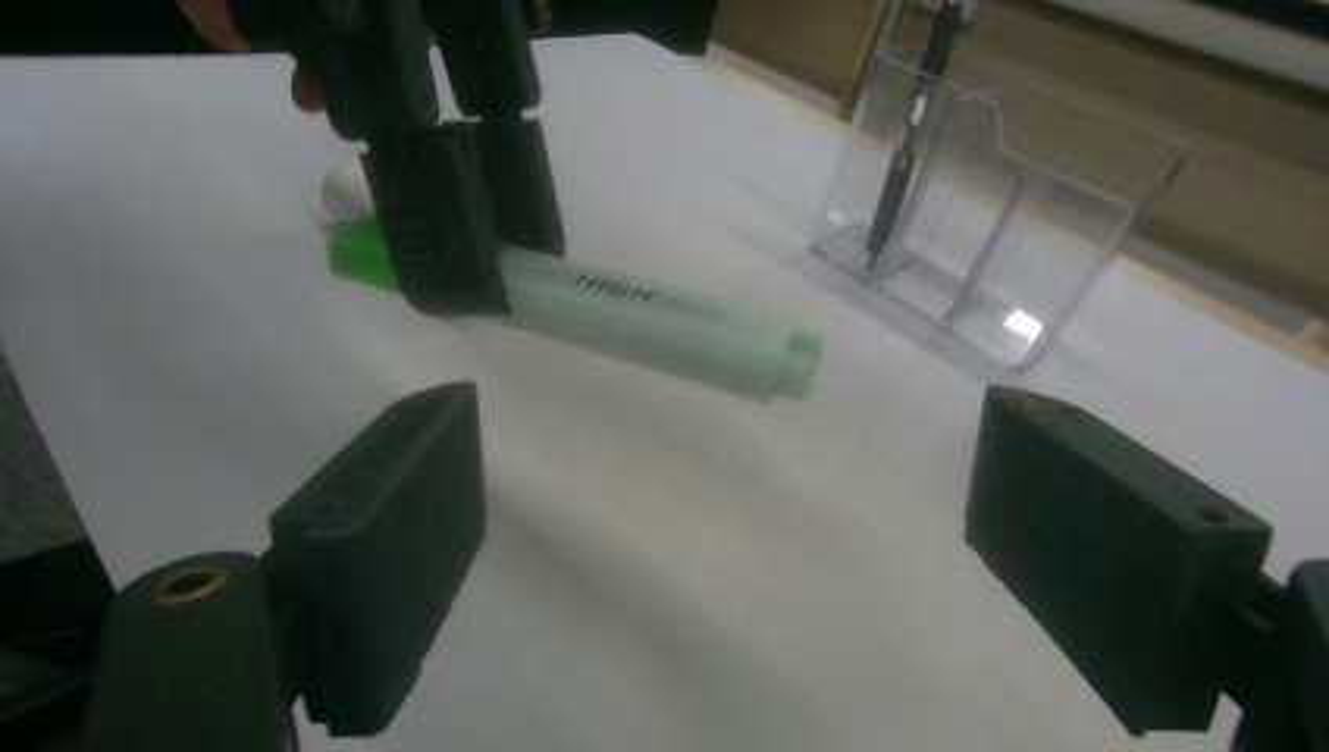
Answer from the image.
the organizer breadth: 12.6 cm
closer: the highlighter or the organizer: the highlighter
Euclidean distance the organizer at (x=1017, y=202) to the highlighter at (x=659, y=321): 20.9 cm
